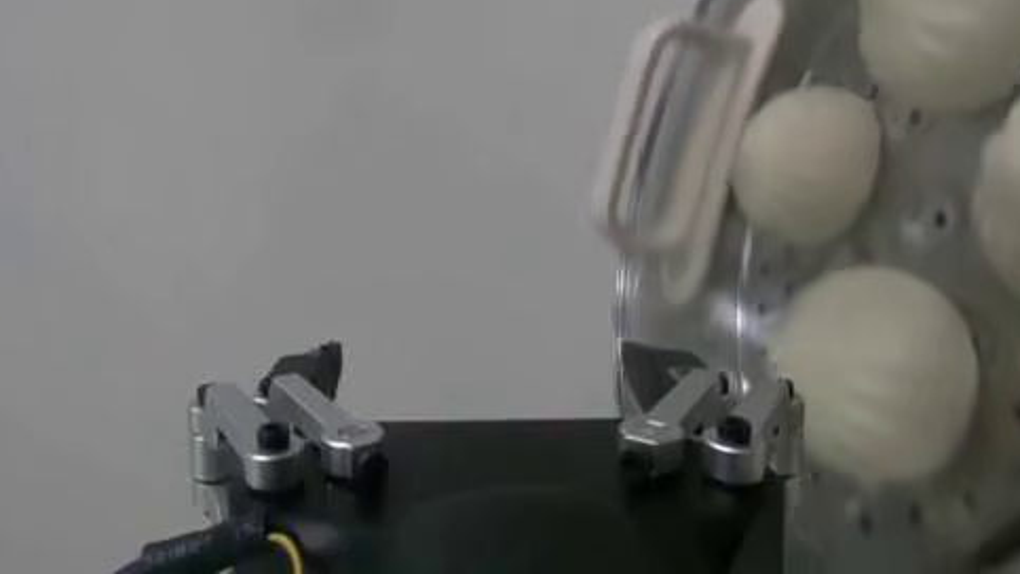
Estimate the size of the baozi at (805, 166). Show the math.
Actual size ≈ 7.4 cm
Opposite edges: (786, 239), (827, 88)
Size in pixels = √((827 - 786)² + (239 - 88)²) = 156 px
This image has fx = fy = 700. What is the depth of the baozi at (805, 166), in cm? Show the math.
Distance = focal length · actual size / size in pixels = 700 · 7.4 / 156 = 33.2 cm
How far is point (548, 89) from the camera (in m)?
0.583
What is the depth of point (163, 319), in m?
0.598
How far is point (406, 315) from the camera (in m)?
0.602
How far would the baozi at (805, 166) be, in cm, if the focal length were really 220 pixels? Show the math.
Distance = focal length · actual size / size in pixels = 220 · 7.4 / 156 = 10.4 cm
